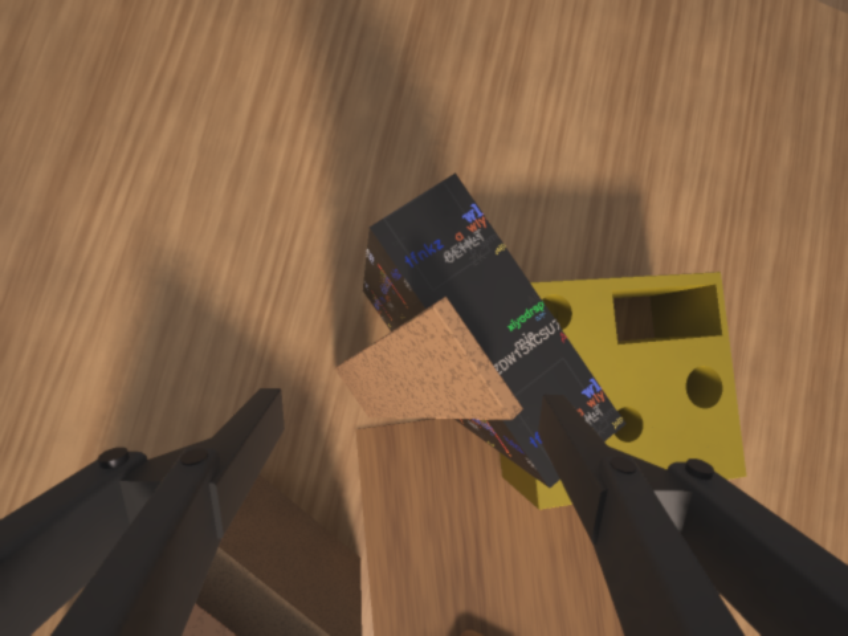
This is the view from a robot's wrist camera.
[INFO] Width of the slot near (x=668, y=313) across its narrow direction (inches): 1.6
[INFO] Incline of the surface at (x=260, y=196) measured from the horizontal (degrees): 0
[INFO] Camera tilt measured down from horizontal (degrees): 80
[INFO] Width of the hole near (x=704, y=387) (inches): 1.2
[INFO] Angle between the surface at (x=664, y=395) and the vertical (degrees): 90
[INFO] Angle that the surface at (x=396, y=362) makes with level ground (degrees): 75
